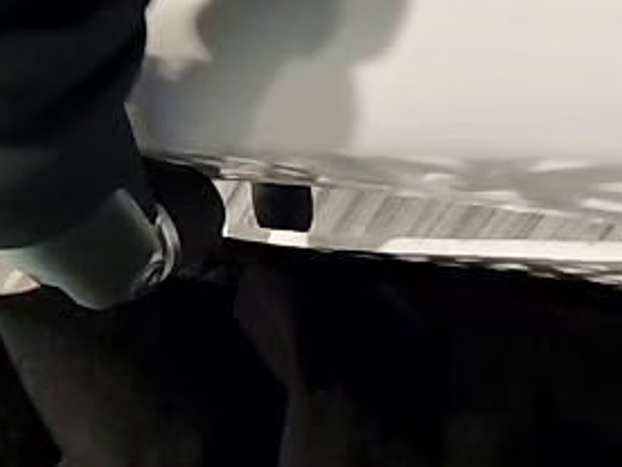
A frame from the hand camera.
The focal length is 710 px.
Quick one: pixel (431, 165) nearer the lens than pixel (217, 278)?
Yes.
what is distance of pixel (294, 163) to the camera
The scene depth at pixel (294, 163) is 0.097 metres.
What's the camera's distance to pixel (138, 50)?
Seen from the camera, pixel (138, 50) lies at a depth of 0.078 metres.
